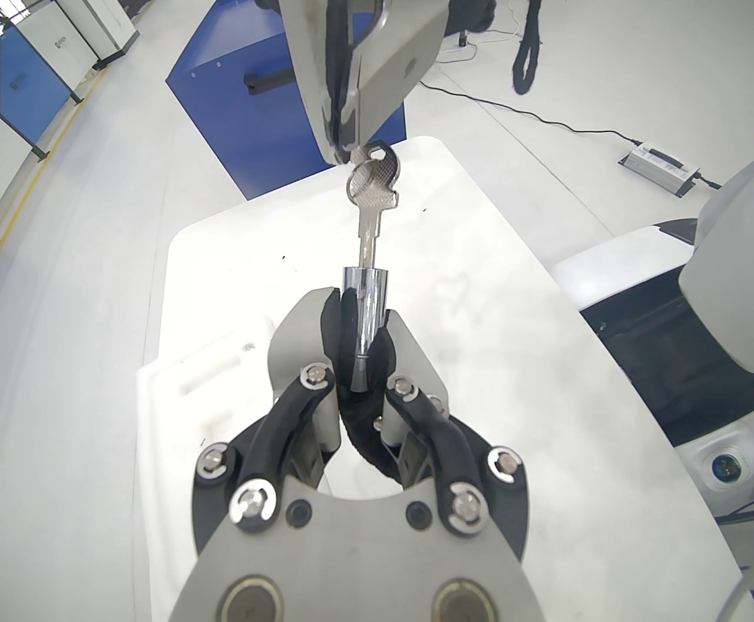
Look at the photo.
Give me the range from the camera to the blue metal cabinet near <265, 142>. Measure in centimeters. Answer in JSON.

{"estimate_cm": 56.7}

